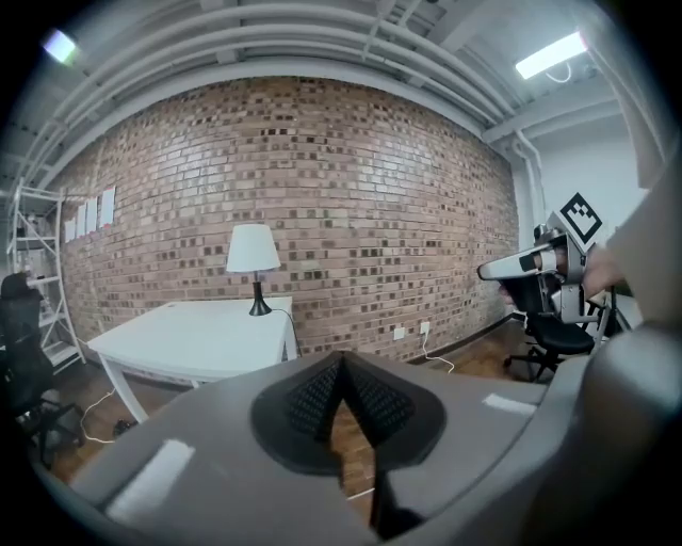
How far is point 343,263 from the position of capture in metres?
0.97

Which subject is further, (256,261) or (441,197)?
(441,197)

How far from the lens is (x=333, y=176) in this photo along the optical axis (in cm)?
88.8

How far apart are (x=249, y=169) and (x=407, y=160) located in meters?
1.08

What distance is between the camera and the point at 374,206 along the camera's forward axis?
3.207ft

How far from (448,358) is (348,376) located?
1.74m

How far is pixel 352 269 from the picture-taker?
988 mm

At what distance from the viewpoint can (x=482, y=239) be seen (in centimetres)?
131.2

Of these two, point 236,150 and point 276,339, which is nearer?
point 276,339

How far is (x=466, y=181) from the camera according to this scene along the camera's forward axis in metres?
1.18

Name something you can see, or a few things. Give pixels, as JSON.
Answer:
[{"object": "rod", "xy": [368, 492]}]

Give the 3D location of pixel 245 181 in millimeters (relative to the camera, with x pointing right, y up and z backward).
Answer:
(-539, 521, -767)

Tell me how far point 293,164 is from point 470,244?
160.8cm

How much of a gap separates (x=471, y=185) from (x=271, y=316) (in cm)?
198.7

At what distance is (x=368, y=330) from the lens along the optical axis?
1.07 meters

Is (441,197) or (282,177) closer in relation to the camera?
(282,177)

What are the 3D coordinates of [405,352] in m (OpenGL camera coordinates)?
(0.534, -0.651, -1.185)

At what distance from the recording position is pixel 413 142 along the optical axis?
998mm
